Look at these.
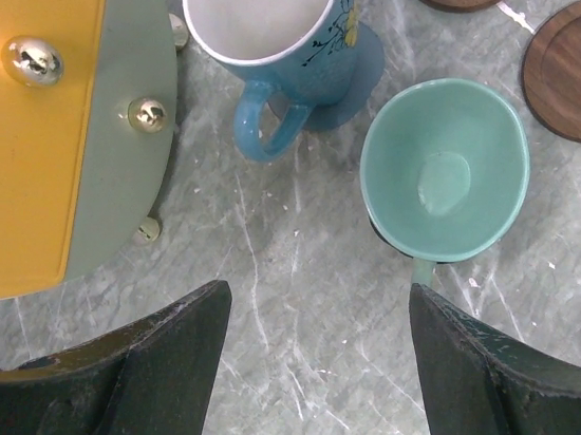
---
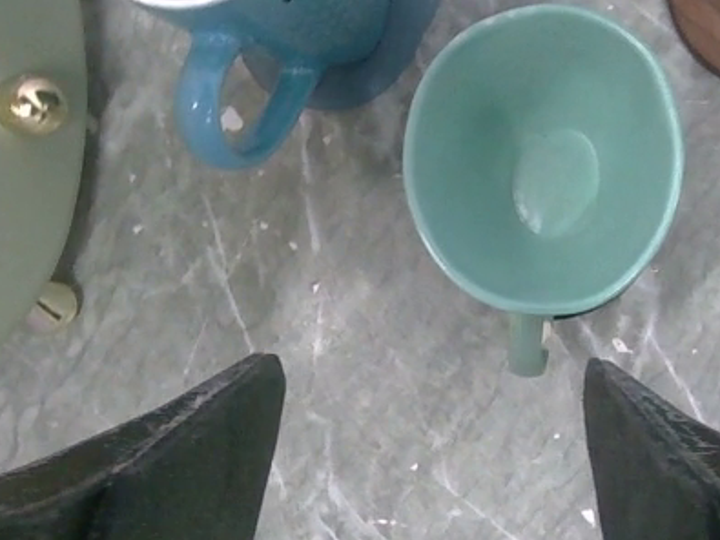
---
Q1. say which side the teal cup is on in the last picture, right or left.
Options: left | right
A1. right

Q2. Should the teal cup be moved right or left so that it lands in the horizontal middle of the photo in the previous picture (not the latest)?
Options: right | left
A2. left

